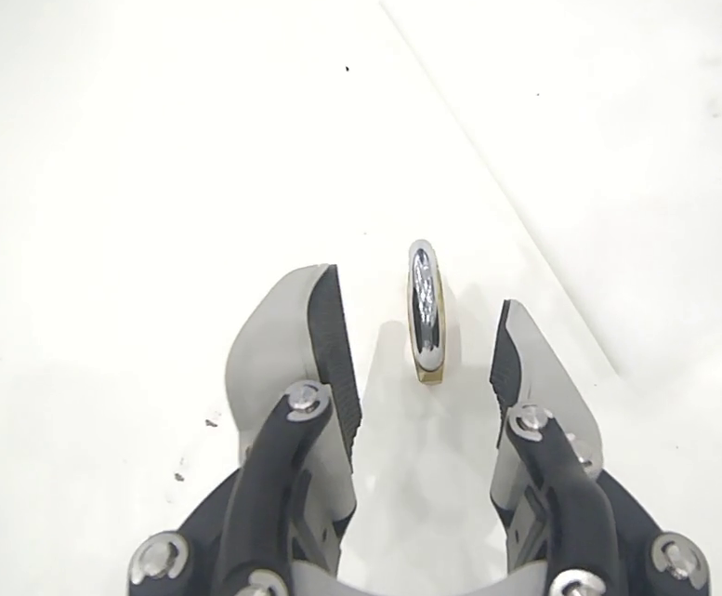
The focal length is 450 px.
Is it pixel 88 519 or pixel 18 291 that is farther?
pixel 18 291

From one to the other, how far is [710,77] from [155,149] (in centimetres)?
24.2

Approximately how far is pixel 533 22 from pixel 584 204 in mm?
86

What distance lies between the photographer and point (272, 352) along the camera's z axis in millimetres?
87

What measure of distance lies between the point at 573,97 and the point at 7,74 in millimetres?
269

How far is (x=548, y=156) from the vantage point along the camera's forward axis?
17.4 centimetres

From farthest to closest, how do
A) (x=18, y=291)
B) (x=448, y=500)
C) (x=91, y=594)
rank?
1. (x=18, y=291)
2. (x=91, y=594)
3. (x=448, y=500)

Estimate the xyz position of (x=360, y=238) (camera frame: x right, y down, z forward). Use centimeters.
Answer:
(0.0, -2.4, 18.4)

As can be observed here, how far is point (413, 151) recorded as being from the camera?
186 mm

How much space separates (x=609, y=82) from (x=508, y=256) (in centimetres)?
8.7

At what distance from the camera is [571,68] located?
7.04 inches

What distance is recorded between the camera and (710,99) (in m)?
0.16

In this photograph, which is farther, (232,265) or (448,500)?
(232,265)

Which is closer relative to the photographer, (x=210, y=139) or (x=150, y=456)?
(x=150, y=456)

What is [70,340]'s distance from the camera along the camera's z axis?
0.20m

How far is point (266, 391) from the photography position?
0.283 feet

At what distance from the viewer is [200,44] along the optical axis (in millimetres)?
216

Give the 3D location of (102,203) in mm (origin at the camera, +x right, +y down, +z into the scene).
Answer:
(-112, -41, 210)

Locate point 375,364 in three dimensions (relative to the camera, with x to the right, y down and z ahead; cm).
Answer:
(0.6, 2.6, 17.3)

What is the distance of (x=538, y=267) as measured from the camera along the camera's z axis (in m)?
0.17

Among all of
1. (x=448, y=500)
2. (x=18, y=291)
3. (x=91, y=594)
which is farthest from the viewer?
(x=18, y=291)

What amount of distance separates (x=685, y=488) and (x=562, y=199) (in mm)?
119

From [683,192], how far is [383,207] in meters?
0.12
